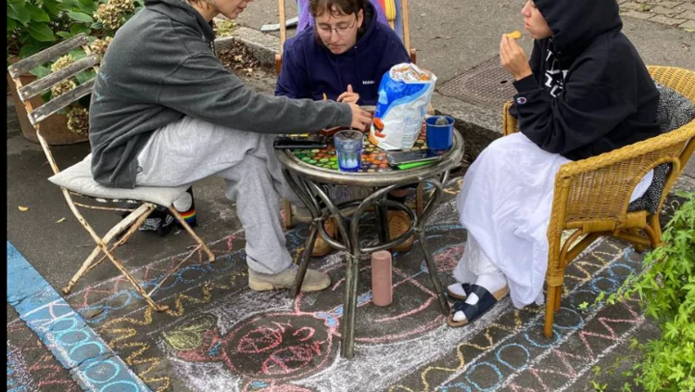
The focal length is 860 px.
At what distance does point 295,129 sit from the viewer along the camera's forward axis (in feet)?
11.4

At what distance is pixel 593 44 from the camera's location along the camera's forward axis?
10.5ft

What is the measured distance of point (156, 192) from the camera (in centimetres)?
367

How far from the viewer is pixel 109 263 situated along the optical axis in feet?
14.1

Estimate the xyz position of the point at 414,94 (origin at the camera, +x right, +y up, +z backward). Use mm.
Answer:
(260, 391, -3295)

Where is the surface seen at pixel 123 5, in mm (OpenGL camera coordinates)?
(-1349, 1152, -5202)

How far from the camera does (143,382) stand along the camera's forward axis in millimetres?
3401

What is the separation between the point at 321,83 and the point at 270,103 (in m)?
0.54

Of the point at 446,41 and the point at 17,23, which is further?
the point at 446,41

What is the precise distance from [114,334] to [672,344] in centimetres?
228

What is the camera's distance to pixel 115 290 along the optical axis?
159 inches

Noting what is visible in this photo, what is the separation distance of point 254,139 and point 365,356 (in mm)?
1034

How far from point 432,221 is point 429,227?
62 mm

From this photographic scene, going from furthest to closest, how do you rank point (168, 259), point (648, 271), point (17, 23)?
point (17, 23)
point (168, 259)
point (648, 271)

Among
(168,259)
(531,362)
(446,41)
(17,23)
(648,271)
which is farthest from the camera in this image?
(446,41)

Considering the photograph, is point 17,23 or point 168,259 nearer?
point 168,259

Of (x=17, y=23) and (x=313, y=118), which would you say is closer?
(x=313, y=118)

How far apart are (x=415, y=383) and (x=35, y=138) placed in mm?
3413

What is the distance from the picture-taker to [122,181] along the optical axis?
144 inches

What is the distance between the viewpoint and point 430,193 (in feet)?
15.8

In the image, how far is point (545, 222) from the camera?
3.35 meters

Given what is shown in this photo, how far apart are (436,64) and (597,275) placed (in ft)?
8.43

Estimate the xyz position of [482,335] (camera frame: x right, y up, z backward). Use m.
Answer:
(0.55, -0.57, -3.52)
